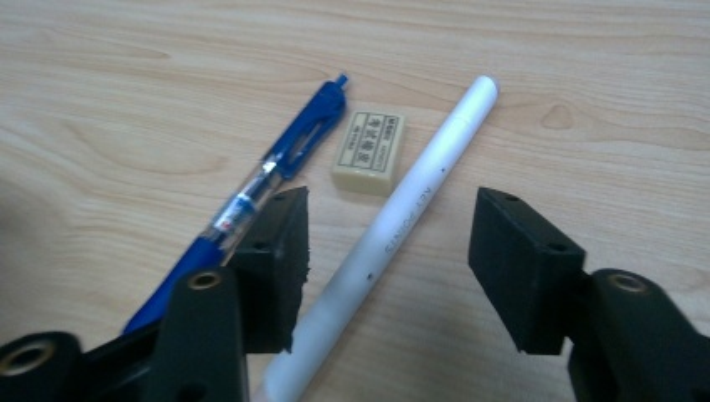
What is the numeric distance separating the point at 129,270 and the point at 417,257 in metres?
0.106

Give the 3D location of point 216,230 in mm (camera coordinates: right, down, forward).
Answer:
(-48, 10, 128)

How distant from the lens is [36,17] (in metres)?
0.245

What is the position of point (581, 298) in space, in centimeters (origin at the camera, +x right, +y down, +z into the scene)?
(4.3, 1.9, 6.8)

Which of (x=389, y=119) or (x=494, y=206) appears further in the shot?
(x=389, y=119)

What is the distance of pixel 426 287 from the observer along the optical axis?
12.0 cm

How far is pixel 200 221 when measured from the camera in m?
0.143

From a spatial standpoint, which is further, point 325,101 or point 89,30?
point 89,30

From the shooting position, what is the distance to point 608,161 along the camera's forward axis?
0.137 meters

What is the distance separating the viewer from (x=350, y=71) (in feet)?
0.590

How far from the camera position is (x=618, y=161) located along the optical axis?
13.6 centimetres

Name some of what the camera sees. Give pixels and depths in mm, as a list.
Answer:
- blue pen [277, 171]: 143 mm
- tabletop [126, 101]: 188 mm
- white pen [411, 208]: 126 mm

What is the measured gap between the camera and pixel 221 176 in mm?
154

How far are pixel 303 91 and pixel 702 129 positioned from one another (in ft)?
0.539

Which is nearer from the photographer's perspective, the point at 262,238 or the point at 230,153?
the point at 262,238

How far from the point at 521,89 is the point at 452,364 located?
0.120 metres

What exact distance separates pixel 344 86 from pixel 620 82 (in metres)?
0.122

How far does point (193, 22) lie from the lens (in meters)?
0.220
